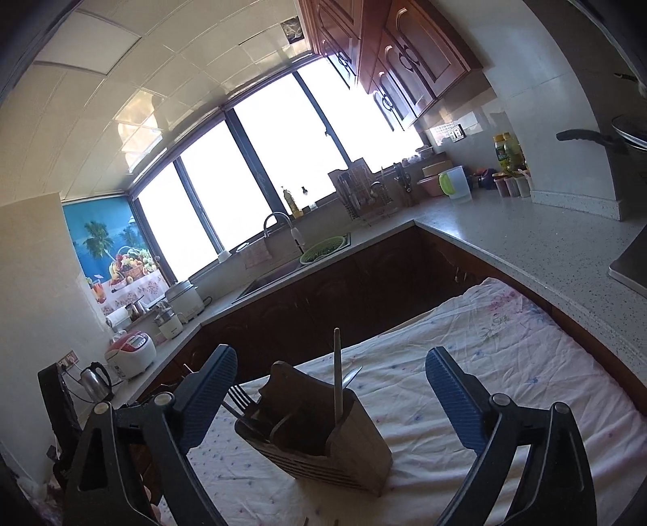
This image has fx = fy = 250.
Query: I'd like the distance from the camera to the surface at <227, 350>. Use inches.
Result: 4.2in
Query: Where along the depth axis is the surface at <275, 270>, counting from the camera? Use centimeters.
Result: 178.2cm
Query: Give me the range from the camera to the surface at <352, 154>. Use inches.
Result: 69.3in
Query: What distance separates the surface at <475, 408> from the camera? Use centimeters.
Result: 6.5cm
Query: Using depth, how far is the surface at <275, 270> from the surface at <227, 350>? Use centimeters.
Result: 171.2cm
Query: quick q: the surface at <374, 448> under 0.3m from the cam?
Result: yes
